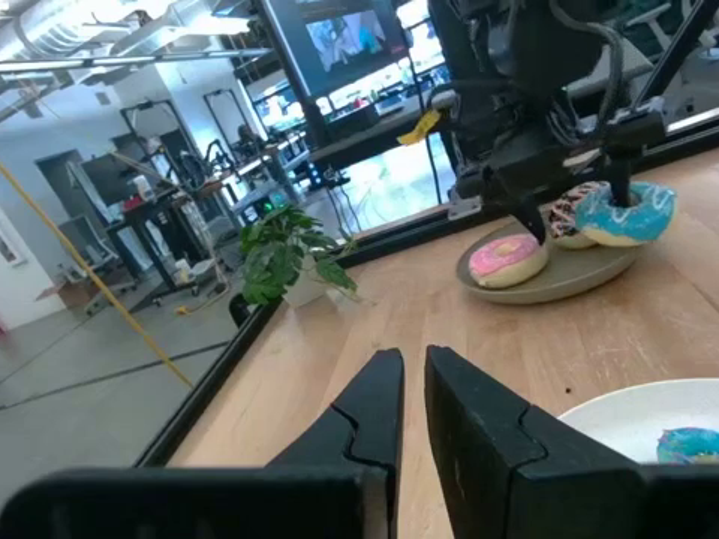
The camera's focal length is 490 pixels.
Quick one: point x=196, y=41 or point x=548, y=404, which is farther out from the camera?
=> point x=196, y=41
What depth would a depth sensor at the camera report for point x=513, y=110 (inches)? Leave out the unit.
=> 16.2
Does point x=352, y=78 or point x=429, y=518 sit farther from the camera?
=> point x=352, y=78
I'd like the distance from the camera to point x=276, y=177. (Unit: inches) Leave out the unit.
=> 166.3
Point x=24, y=171 and point x=513, y=110: distance (inches)? Leave out the unit.
=> 198.8
How far away from the viewer does point x=24, y=171 sit (inches)? Leave out the unit.
=> 169.9
